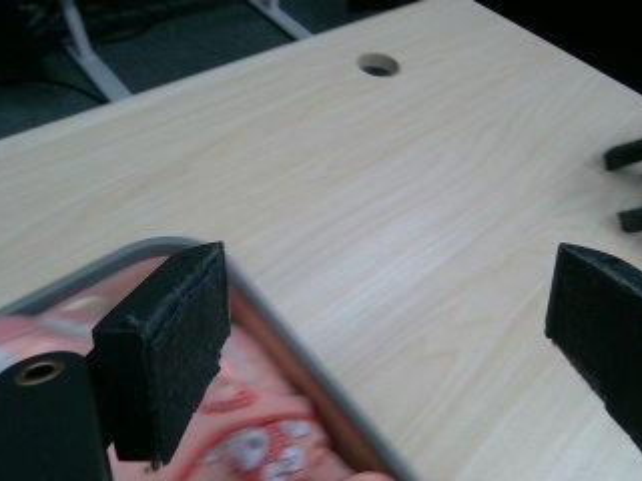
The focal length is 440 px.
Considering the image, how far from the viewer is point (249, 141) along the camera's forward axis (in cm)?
40.0

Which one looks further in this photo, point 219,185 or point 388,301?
point 219,185

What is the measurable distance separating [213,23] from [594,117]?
168.2cm

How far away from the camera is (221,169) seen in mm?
375

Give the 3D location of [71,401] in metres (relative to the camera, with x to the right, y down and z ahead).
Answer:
(-0.032, 0.021, 0.058)

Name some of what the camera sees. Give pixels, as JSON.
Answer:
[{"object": "pink cloth", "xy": [257, 431]}]

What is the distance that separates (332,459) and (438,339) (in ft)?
0.385

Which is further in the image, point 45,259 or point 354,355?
point 45,259

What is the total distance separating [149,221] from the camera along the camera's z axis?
33.8 centimetres

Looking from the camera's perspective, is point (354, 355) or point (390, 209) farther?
point (390, 209)

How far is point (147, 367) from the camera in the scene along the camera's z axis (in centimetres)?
6.6

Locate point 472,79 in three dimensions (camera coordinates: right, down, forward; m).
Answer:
(0.178, -0.189, 0.497)

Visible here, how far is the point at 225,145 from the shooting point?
0.393m

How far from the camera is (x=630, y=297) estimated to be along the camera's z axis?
2.80 inches

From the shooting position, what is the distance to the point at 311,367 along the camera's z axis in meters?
0.190

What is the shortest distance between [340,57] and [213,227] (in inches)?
10.79

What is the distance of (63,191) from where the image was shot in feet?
1.140

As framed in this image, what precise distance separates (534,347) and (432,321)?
7.5 centimetres
